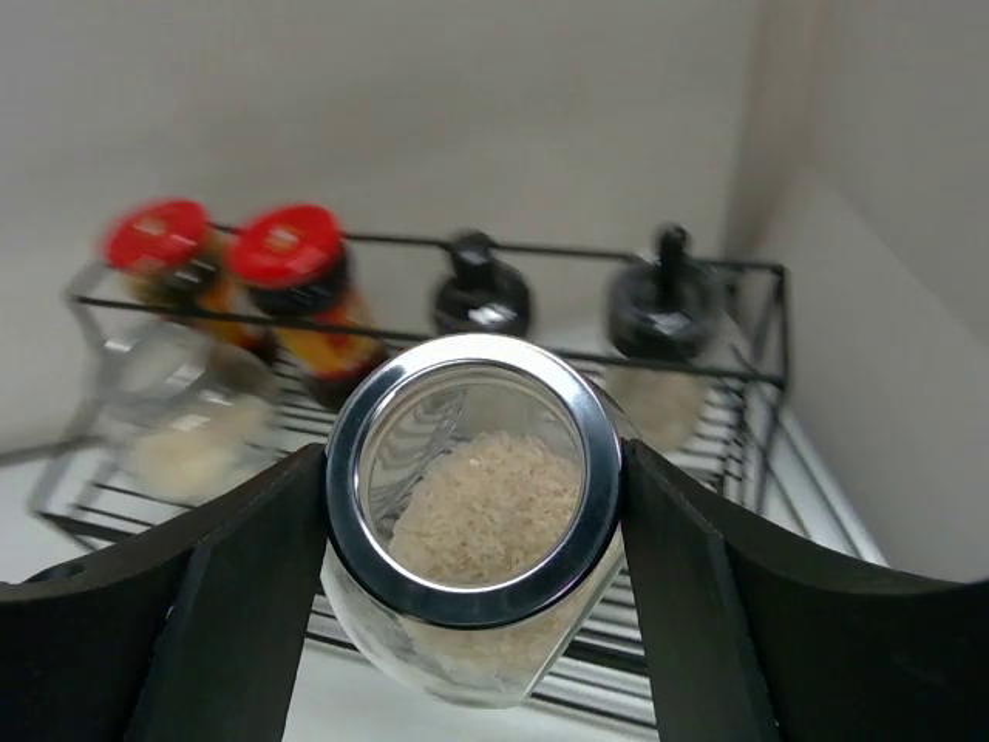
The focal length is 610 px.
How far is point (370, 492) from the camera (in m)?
0.139
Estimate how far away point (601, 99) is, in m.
0.488
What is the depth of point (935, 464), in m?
0.429
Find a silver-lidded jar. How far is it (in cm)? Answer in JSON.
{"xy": [475, 449], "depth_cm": 15.9}
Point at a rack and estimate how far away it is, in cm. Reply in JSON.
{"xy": [598, 679], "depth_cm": 42.9}
